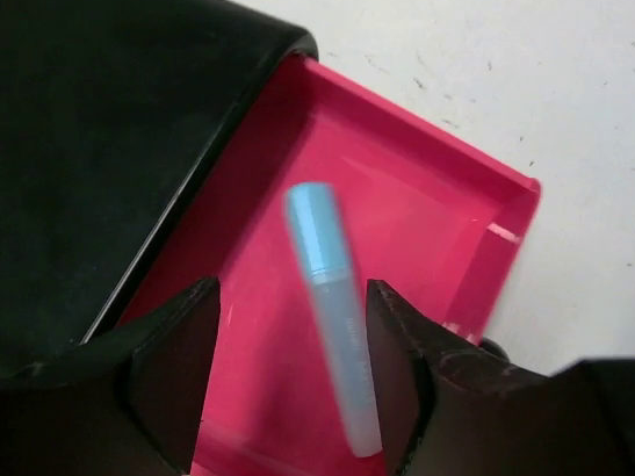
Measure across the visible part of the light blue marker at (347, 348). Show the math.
Actual span ≈ 12.0 cm
Opposite edges: (303, 182), (375, 453)
Span in the image = √((375 - 303)² + (453 - 182)²) = 280 px
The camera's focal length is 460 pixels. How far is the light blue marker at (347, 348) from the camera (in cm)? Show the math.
Depth = focal length · actual span / span in the image = 460 · 12.0 / 280 = 19.7 cm
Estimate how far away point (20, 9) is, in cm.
19.8
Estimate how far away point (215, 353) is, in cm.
20.5
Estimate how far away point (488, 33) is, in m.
0.387
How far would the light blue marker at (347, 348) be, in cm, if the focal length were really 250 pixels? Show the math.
Depth = focal length · actual span / span in the image = 250 · 12.0 / 280 = 10.7 cm
